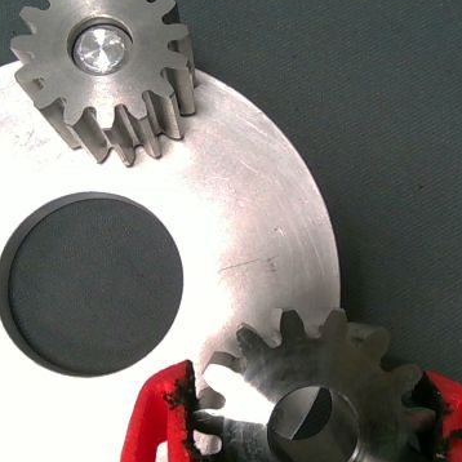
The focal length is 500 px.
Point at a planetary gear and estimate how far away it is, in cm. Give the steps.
Pixel: (107, 72)
Endpoints: (46, 118), (176, 7)
Apparent size = √((176 - 46)² + (118 - 7)²) = 171 px
Physical size ≈ 4.1 cm
Depth = focal length · physical size / apparent size = 500 · 4.1 / 171 = 12.0 cm
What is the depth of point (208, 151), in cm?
14.1
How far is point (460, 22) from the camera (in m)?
0.160
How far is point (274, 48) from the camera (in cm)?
15.5
